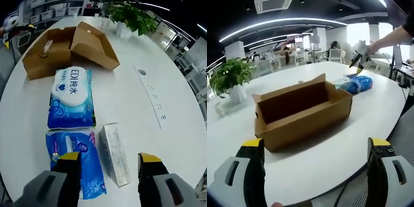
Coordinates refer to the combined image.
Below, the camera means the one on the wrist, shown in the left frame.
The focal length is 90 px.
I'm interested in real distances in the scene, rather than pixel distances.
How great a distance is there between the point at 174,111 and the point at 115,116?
11.14 inches

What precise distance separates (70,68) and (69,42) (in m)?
0.310

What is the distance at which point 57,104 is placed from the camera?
152 millimetres

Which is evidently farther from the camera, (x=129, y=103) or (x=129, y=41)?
(x=129, y=41)

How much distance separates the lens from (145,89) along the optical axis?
314 millimetres

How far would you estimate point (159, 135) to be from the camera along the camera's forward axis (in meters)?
0.235

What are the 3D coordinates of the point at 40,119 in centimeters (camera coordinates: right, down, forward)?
(-16.0, 3.6, 18.9)

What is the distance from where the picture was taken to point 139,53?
0.468 meters

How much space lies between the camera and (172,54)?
319.3cm

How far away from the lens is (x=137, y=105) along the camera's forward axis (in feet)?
0.884

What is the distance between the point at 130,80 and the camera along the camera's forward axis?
1.038ft

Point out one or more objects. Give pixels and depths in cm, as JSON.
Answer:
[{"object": "white lid", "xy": [71, 103], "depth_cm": 15.5}]

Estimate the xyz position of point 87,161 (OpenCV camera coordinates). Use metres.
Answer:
(-0.027, 0.093, 0.125)

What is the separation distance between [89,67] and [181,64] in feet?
10.533

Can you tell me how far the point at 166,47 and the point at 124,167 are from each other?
5.946 metres

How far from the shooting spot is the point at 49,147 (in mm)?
131

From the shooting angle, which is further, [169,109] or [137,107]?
[169,109]

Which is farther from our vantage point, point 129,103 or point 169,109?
point 169,109
